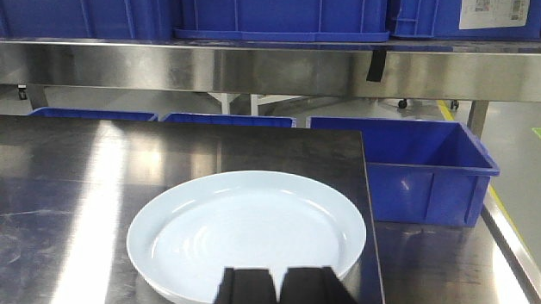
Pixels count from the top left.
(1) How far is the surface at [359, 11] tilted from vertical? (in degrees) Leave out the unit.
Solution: 5
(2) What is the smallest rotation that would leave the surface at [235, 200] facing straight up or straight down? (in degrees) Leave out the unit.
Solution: 6
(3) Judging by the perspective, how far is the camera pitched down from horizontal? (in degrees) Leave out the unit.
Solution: 24
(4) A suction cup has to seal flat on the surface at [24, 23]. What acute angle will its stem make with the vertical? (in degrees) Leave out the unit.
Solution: 88
